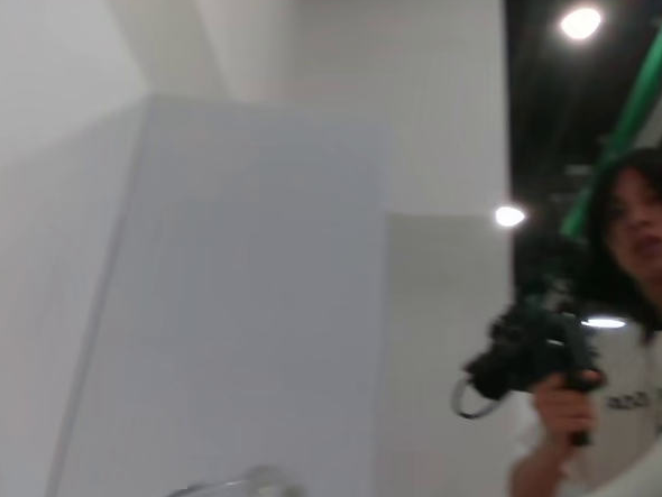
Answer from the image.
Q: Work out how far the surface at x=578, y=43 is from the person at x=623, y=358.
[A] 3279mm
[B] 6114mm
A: A
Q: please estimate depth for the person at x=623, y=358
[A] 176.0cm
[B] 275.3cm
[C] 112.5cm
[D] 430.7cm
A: C
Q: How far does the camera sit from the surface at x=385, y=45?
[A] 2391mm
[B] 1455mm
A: A
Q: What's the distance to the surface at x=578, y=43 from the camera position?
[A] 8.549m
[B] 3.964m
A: B
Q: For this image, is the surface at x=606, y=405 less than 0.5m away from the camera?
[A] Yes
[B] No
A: B
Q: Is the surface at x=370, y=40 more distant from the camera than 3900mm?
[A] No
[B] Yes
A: A
